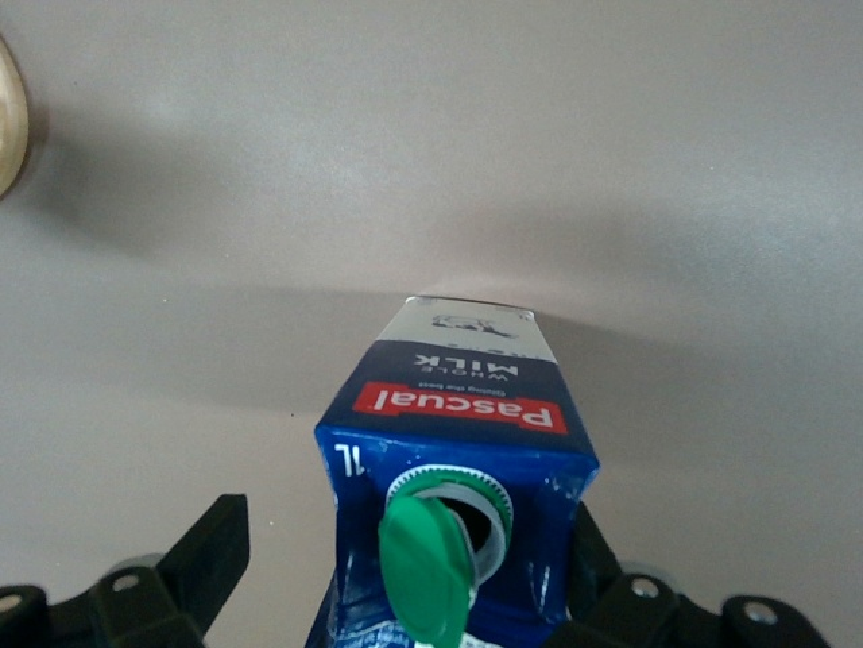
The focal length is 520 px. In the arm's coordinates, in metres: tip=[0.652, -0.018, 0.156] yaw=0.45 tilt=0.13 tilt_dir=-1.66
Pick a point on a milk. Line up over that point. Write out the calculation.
Milk: pixel (452, 405)
Spot straight below the gripper: (403, 527)
Error right in the picture ≈ 0.016 m
Error up in the picture ≈ 0.043 m
Picture right, in the arm's axes = (cos(yaw), sin(yaw)) = (cos(0.45), sin(0.45)) = (0.900, 0.435)
Picture up, in the arm's axes = (-sin(yaw), cos(yaw)) = (-0.435, 0.900)
Move = error right · picture right + error up · picture up = 0.016 · (0.900, 0.435) + 0.043 · (-0.435, 0.900) = (-0.004, 0.046) m
Target = tip + move = (0.652, -0.018) + (-0.004, 0.046) = (0.648, 0.028) m
Distance to move = √((-0.004)² + 0.046²) = 0.046 m
Lined up before moving (within 0.02 m)? 0.046 ≥ 0.02, so no
